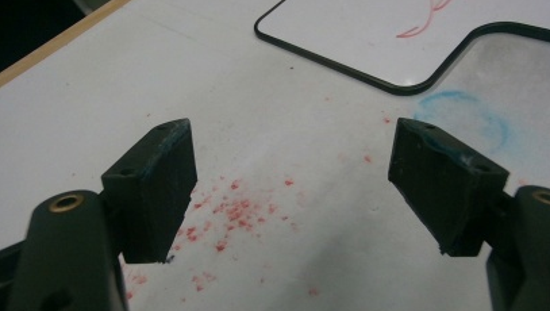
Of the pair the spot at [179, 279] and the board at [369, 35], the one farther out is the board at [369, 35].
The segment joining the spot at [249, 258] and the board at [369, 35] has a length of 174 mm.
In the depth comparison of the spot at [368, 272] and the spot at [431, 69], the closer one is the spot at [368, 272].
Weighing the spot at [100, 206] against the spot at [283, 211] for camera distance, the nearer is the spot at [100, 206].
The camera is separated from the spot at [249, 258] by 148 mm.
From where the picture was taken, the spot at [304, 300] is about 131 mm away.
